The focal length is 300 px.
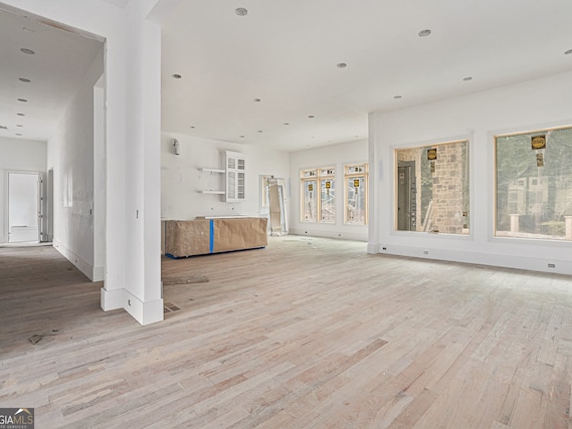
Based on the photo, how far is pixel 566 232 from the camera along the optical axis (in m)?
4.74

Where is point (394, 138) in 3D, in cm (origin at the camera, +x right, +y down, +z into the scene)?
(236, -166, 655)

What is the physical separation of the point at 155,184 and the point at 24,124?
708cm

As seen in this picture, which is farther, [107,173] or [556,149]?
[556,149]

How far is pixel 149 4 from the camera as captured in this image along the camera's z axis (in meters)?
2.72

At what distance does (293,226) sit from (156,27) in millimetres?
9111

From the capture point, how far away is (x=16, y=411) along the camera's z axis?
159 cm

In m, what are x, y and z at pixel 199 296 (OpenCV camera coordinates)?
(-1.00, 0.96, 3.56)

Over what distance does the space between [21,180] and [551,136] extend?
14.8 m

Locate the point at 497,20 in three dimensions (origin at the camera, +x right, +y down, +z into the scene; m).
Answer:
(2.34, -2.15, 3.32)

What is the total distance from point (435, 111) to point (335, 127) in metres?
2.58

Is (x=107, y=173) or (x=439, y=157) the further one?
(x=439, y=157)

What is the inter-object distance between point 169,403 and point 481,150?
6.06 m

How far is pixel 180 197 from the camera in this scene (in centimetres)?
891

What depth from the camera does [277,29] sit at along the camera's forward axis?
3.57 m

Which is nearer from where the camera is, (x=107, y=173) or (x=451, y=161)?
(x=107, y=173)

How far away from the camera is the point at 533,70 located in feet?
14.9

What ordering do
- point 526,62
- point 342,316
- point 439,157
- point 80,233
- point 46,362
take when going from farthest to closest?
point 439,157 > point 80,233 > point 526,62 > point 342,316 > point 46,362

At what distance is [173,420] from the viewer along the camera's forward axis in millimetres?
1490

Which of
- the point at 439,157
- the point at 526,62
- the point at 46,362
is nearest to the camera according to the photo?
the point at 46,362

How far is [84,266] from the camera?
4853 millimetres

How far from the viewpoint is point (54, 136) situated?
7.99m

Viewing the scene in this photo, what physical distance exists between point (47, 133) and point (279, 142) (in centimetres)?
635
